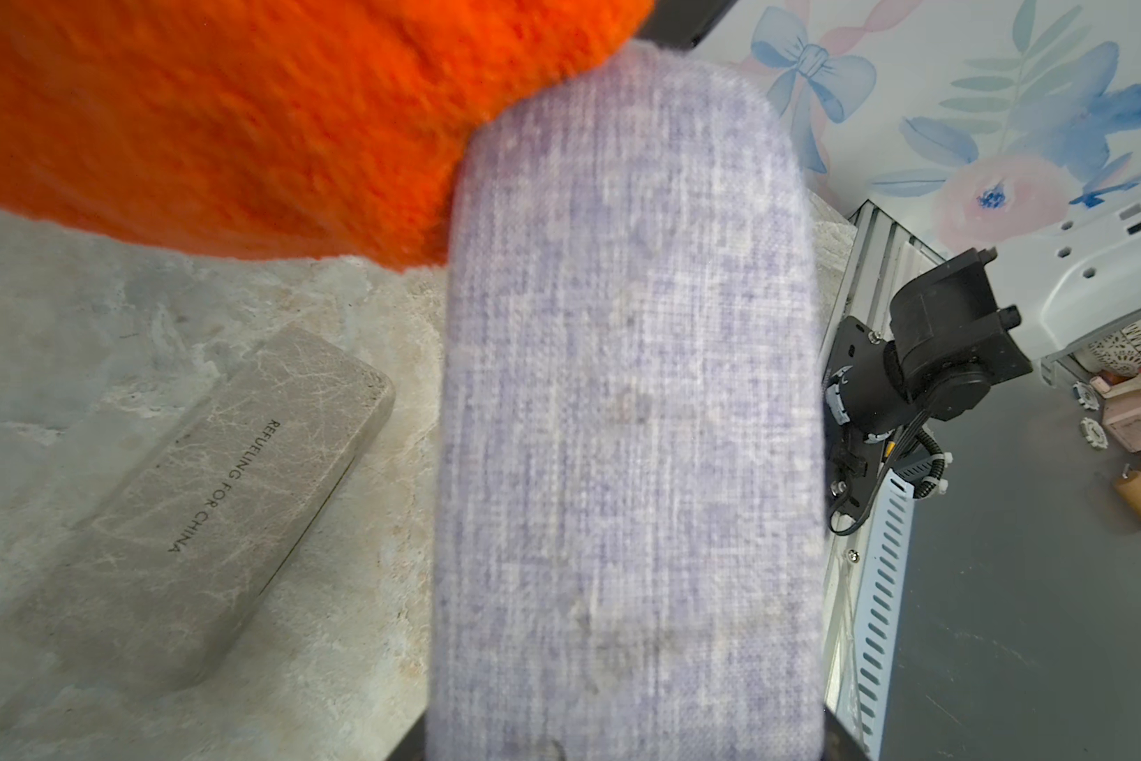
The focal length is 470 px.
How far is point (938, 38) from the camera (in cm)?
46.0
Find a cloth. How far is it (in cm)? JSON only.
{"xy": [624, 709], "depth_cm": 6.2}
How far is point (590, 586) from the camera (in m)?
0.06
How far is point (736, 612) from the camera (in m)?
0.07
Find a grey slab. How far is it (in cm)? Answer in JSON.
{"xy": [140, 602], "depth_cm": 19.4}
